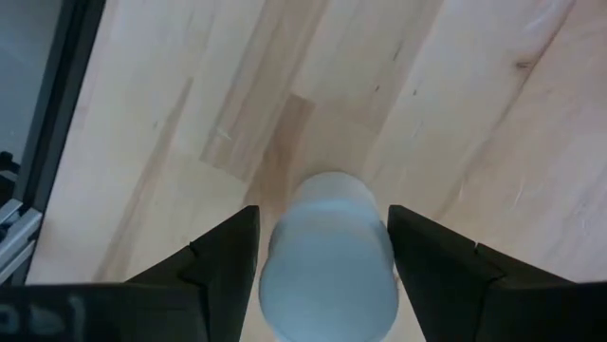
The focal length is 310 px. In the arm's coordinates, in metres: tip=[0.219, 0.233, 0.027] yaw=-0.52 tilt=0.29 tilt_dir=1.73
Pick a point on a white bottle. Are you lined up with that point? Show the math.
White bottle: at (326, 256)
Spot straight below the gripper: (331, 222)
Gap right in the picture ≈ 0.001 m
Gap up in the picture ≈ 0.000 m
Picture right, in the arm's axes = (cos(yaw), sin(yaw)) = (cos(-0.52), sin(-0.52)) = (0.868, -0.497)
Picture up, in the arm's axes = (-sin(yaw), cos(yaw)) = (0.497, 0.868)
Move = gap right * picture right + gap up * picture up = 0.001 * (0.868, -0.497) + 0.000 * (0.497, 0.868) = (0.001, 0.000) m
Goal = tip + move = (0.219, 0.233) + (0.001, 0.000) = (0.220, 0.233) m
Distance to move = sqrt(0.001^2 + 0.000^2) = 0.001 m
Lined up (within 0.02 m)? 0.001 < 0.02, so yes
